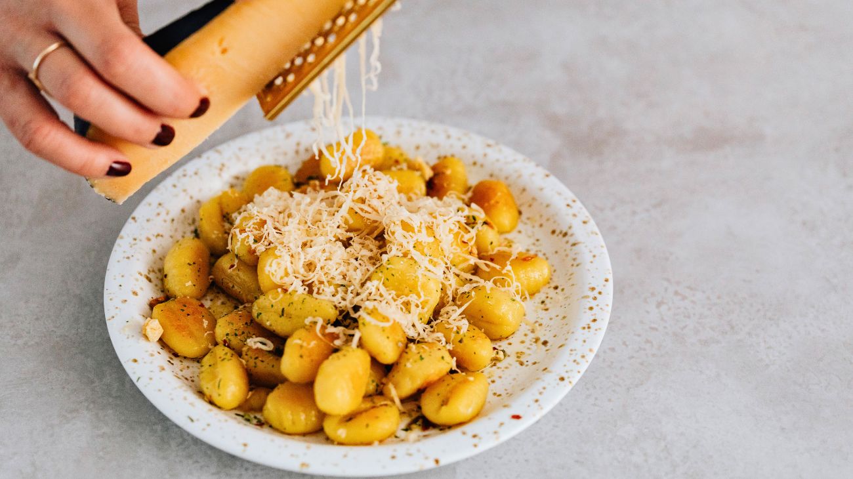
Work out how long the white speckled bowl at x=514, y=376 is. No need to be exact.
~22 cm
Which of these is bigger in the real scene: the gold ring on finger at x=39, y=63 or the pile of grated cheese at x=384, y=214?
the pile of grated cheese
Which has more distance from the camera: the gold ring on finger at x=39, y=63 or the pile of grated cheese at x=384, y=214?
the pile of grated cheese
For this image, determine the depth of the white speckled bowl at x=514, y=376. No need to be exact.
~48 cm
